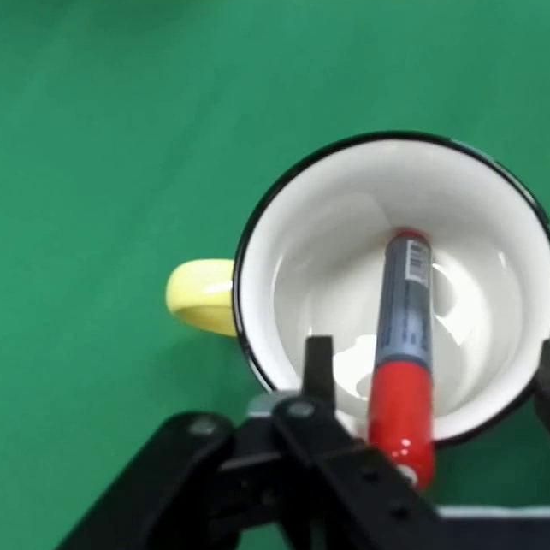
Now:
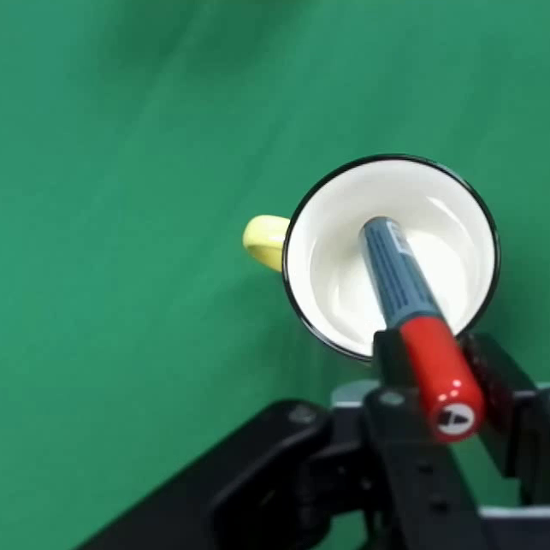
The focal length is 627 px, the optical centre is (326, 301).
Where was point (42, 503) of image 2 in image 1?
out of view
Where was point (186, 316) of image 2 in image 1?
[77, 354]
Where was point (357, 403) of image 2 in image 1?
on the gripper
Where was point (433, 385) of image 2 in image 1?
moved
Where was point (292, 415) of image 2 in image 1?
on the gripper
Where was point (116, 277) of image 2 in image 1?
out of view
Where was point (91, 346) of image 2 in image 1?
out of view
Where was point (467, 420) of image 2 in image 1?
moved
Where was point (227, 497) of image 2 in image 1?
on the gripper
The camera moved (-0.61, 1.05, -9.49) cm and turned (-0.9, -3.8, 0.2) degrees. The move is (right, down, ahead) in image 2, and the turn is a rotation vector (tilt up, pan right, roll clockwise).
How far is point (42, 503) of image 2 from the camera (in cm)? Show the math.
Same point in image 1: out of view, so can't triangulate
Depth ≈ 36.7 cm
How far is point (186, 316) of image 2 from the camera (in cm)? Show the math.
Same point in image 1: (77, 354)
Lens distortion: small
With the camera's turn undone = (77, 354) rotated by (0.9, 3.8, -0.2) degrees = (124, 344)
Disparity in x = 124 − 186 = -62 px
Pixels from centre = 124 − 326 = -202 px
Depth = (focal length × move right − pixels from centre × move ahead) / disparity = (627 × (-0.61) − (-202) × (-9.49)) / (-62) = (-382.47 − 1916.98) / (-62) = -2299.45 / (-62) = 37.1 cm
